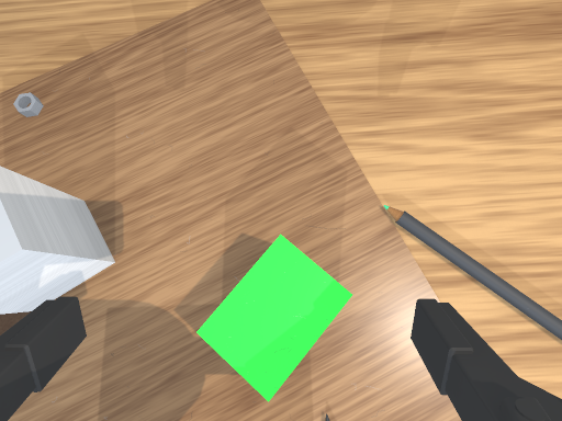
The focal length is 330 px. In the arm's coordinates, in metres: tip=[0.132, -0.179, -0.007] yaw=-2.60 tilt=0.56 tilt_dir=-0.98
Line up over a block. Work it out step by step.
Block: at (274, 316)
Where the gripper would land: (260, 309)
Error right in the image ≈ 0.006 m
Error up in the image ≈ -0.002 m
Image right, in the arm's axes = (cos(yaw), sin(yaw)) = (cos(-2.60), sin(-2.60)) = (-0.857, -0.516)
Image up, in the arm's axes = (-sin(yaw), cos(yaw)) = (0.516, -0.857)
Move = error right * image right + error up * image up = 0.006 * (-0.857, -0.516) + (-0.002) * (0.516, -0.857) = (-0.006, -0.001) m
Goal = tip + move = (0.132, -0.179) + (-0.006, -0.001) = (0.126, -0.180) m
Length of the move = sqrt((-0.006)^2 + (-0.001)^2) = 0.006 m
Lined up to begin with (within 0.02 m)? 0.006 < 0.02, so yes
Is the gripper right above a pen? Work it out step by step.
Pen: at (478, 271)
Where the gripper would land: (260, 309)
Error right in the image ≈ 0.112 m
Error up in the image ≈ 0.018 m
Image right, in the arm's axes = (cos(yaw), sin(yaw)) = (cos(-2.60), sin(-2.60)) = (-0.857, -0.516)
Image up, in the arm's axes = (-sin(yaw), cos(yaw)) = (0.516, -0.857)
Move = error right * image right + error up * image up = 0.112 * (-0.857, -0.516) + 0.018 * (0.516, -0.857) = (-0.087, -0.073) m
Goal = tip + move = (0.132, -0.179) + (-0.087, -0.073) = (0.045, -0.252) m
Length of the move = sqrt((-0.087)^2 + (-0.073)^2) = 0.114 m
Lined up (within 0.02 m)? 0.114 >= 0.02, so no
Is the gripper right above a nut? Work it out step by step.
Nut: at (25, 101)
Where the gripper would land: (260, 309)
Error right in the image ≈ -0.161 m
Error up in the image ≈ 0.128 m
Image right, in the arm's axes = (cos(yaw), sin(yaw)) = (cos(-2.60), sin(-2.60)) = (-0.857, -0.516)
Image up, in the arm's axes = (-sin(yaw), cos(yaw)) = (0.516, -0.857)
Move = error right * image right + error up * image up = -0.161 * (-0.857, -0.516) + 0.128 * (0.516, -0.857) = (0.204, -0.027) m
Goal = tip + move = (0.132, -0.179) + (0.204, -0.027) = (0.336, -0.206) m
Length of the move = sqrt(0.204^2 + (-0.027)^2) = 0.206 m
Lined up (within 0.02 m)? 0.206 >= 0.02, so no
